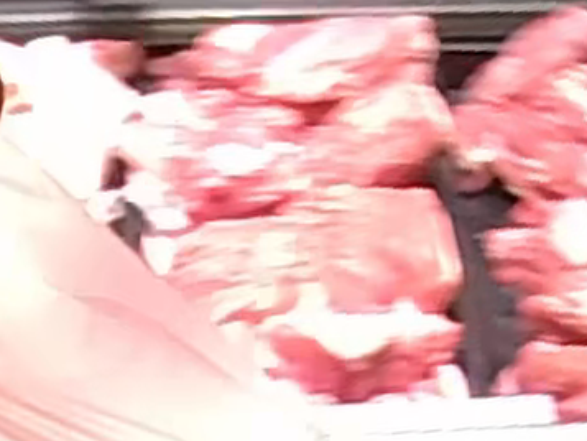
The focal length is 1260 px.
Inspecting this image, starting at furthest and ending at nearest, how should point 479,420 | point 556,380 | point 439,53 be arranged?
point 439,53, point 556,380, point 479,420

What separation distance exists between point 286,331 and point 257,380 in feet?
0.212

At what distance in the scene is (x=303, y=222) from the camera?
1.218 metres

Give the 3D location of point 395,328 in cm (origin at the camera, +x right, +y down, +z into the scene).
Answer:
(8.9, 9.3, 110.2)

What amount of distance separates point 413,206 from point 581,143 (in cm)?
21.8

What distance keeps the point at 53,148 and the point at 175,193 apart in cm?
12.9

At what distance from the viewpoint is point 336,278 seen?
114.6 centimetres

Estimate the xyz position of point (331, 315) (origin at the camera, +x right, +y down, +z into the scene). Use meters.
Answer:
(0.033, 0.082, 1.112)

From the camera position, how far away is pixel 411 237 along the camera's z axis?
1.187m

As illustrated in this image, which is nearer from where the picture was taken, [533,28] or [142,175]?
[142,175]

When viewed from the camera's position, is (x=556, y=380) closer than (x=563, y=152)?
Yes

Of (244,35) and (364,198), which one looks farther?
(244,35)

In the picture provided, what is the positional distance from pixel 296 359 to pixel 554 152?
1.360 feet

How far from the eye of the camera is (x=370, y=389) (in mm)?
1040

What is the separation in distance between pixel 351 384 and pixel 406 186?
0.290m

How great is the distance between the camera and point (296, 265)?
1141 millimetres

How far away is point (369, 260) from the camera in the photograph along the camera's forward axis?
1169mm

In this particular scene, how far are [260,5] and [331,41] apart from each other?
134mm

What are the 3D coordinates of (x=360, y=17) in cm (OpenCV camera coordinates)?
(7.7, -23.3, 143.7)

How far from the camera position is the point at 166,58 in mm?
1396

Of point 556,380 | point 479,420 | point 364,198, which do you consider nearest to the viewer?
point 479,420

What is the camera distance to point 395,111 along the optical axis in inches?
52.64

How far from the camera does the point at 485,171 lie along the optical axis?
1304 millimetres
